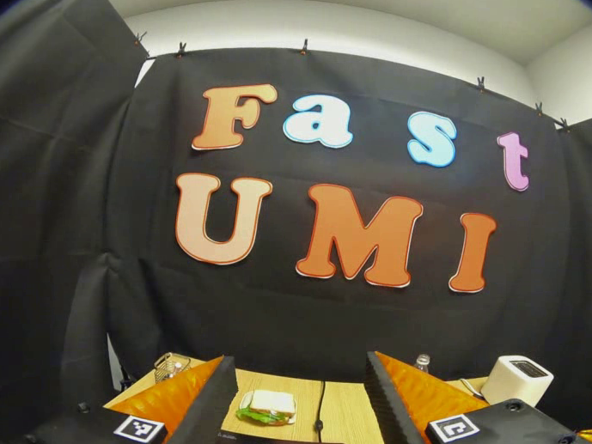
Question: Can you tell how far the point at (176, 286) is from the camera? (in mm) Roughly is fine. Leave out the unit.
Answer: 824

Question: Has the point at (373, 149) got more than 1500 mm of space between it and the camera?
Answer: no

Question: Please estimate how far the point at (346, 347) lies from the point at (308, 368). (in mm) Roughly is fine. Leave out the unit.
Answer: 157

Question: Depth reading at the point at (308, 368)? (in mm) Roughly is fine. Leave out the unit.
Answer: 769

